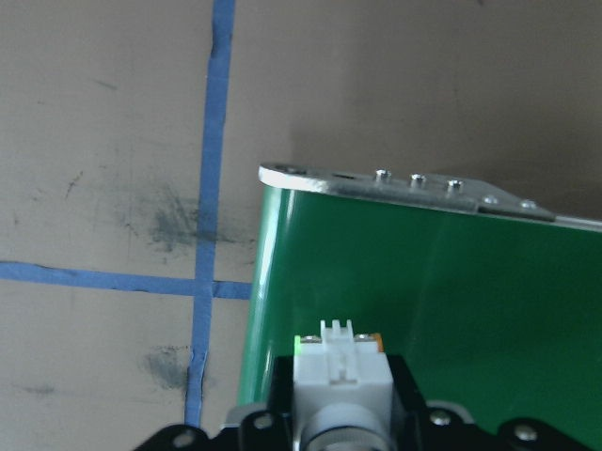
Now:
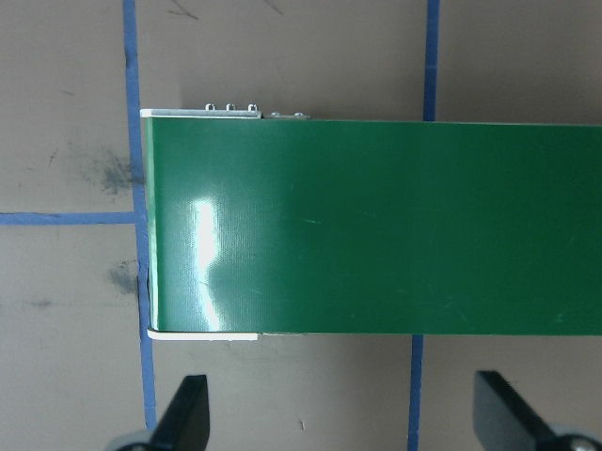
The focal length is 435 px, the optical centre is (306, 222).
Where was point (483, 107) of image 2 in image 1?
out of view
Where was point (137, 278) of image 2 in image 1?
[188, 370]
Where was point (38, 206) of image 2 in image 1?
[43, 255]
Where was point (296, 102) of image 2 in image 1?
[471, 148]
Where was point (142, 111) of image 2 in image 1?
[271, 175]
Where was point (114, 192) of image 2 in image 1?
[167, 248]
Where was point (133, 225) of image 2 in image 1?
[190, 299]
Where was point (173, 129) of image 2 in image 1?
[322, 213]
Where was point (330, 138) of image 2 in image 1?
[580, 257]
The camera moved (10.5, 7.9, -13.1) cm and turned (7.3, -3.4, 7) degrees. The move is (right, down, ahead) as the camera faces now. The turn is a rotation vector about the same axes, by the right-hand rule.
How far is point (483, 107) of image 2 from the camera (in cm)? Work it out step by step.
Match in image 1: out of view, so can't triangulate
Estimated depth: about 36.0 cm
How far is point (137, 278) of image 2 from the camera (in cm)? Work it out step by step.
Match in image 1: (188, 370)
Lens distortion: small
With the camera's turn undone = (188, 370) rotated by (-7.3, 3.4, -7) degrees = (233, 445)
Shift in y = 445 - 278 = 167 px
Pixels from centre = 445 - 222 = 223 px
Depth = (focal length * move down - pixels from centre * move ahead) / shift = (435 * 7.9 - 223 * (-13.1)) / 167 = (3436.5 - (-2921.3)) / 167 = 6357.8 / 167 = 38.1 cm
